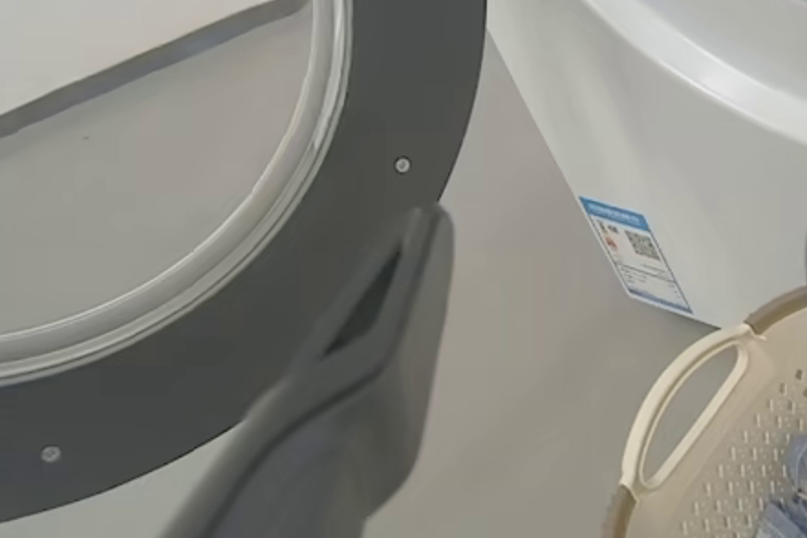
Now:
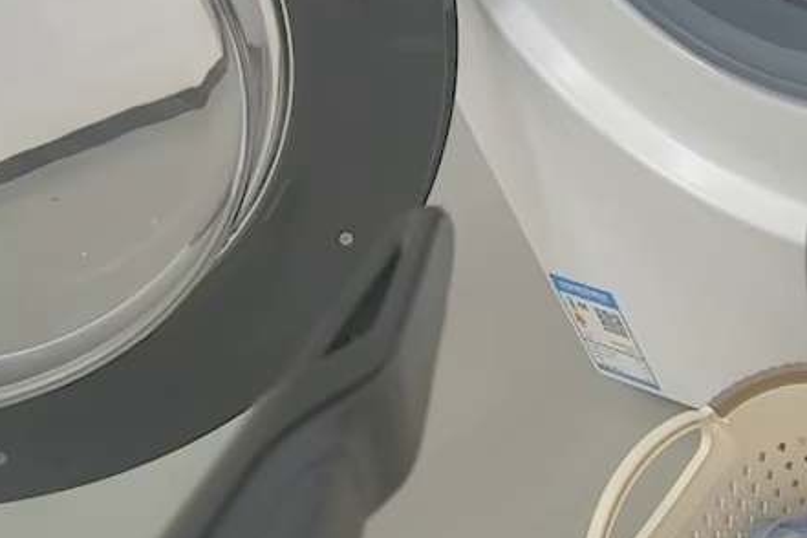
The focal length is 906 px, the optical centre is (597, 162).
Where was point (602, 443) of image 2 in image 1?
[634, 367]
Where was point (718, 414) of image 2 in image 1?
[754, 331]
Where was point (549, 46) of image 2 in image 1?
out of view
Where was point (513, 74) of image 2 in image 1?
out of view
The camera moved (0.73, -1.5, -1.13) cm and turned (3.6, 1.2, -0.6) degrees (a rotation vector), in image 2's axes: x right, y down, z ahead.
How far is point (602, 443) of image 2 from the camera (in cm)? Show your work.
Same point in image 1: (634, 367)
Lens distortion: small
With the camera's turn undone = (634, 367) rotated by (-3.6, -1.2, 0.6) degrees = (613, 428)
Disparity in y = 428 - 443 = -15 px
Pixels from centre = 428 - 162 = 266 px
Depth = (focal length · move down - pixels from centre · move ahead) / disparity = (906 · (-1.5) - 266 · (-1.13)) / (-15) = (-1359 - (-300.58)) / (-15) = -1058.42 / (-15) = 70.6 cm
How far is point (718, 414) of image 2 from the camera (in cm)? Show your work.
Same point in image 1: (754, 331)
Lens distortion: small
With the camera's turn undone = (754, 331) rotated by (-3.6, -1.2, 0.6) degrees = (734, 392)
Disparity in y = 392 - 414 = -22 px
Pixels from centre = 392 - 162 = 230 px
Depth = (focal length · move down - pixels from centre · move ahead) / disparity = (906 · (-1.5) - 230 · (-1.13)) / (-22) = (-1359 - (-259.9)) / (-22) = -1099.1 / (-22) = 50.0 cm
